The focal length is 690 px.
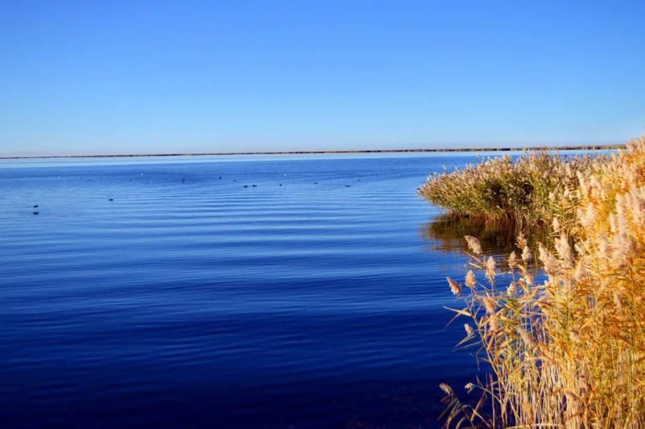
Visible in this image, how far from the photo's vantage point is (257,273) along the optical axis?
16.0 metres

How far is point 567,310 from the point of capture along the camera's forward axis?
18.6 ft

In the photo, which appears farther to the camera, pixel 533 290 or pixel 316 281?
pixel 316 281

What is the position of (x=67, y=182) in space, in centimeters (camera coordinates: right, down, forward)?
(-2911, -367, 7838)

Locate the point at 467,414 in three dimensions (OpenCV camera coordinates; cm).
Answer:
(145, 202, 690)

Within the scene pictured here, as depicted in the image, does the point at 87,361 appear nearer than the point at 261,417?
No

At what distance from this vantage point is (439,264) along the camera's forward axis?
55.7ft

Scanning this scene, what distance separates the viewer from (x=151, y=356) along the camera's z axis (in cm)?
960

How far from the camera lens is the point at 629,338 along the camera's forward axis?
554 cm

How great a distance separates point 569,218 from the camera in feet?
52.7

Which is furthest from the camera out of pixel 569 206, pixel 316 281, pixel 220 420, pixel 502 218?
pixel 502 218

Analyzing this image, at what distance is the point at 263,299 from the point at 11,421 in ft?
20.4

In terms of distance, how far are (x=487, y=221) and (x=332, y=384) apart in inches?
720

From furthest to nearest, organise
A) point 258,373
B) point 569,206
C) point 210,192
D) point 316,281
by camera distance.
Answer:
point 210,192 → point 316,281 → point 569,206 → point 258,373

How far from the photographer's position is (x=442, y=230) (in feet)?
80.7

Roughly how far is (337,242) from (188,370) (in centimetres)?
1250

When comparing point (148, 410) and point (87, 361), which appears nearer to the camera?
point (148, 410)

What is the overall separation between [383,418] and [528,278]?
2.50 m

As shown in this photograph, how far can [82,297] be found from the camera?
44.8 feet

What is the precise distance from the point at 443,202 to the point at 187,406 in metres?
21.2

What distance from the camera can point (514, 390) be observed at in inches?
275

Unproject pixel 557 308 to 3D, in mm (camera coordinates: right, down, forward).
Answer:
(1935, 774, 5656)

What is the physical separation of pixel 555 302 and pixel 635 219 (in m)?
0.96
